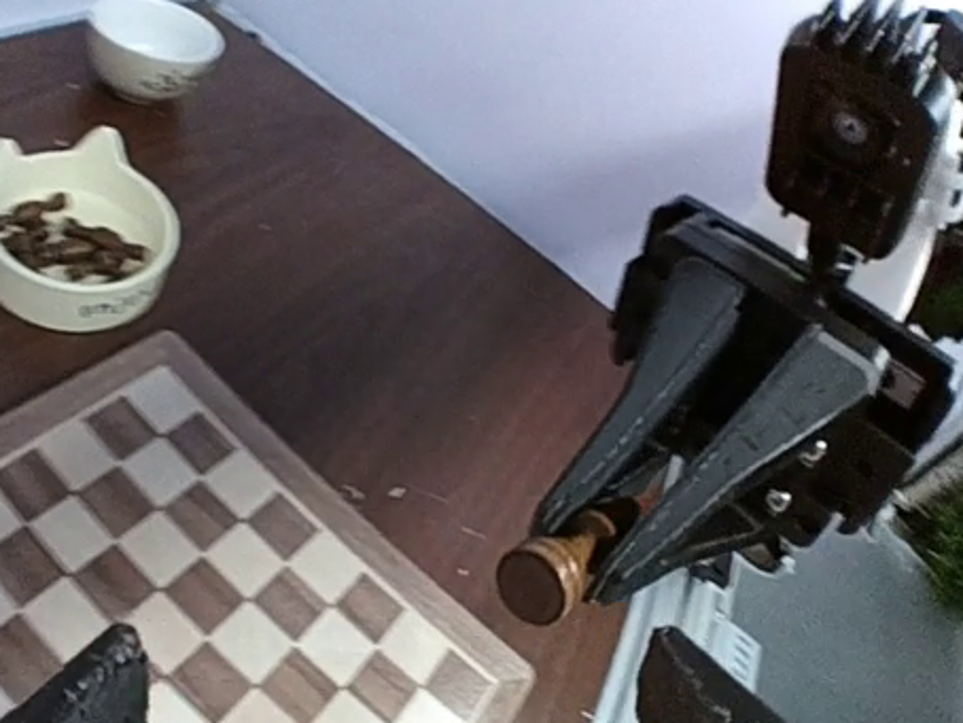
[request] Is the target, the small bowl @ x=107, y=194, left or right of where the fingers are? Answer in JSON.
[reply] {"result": "left"}
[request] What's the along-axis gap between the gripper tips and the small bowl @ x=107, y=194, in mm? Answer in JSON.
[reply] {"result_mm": 386}
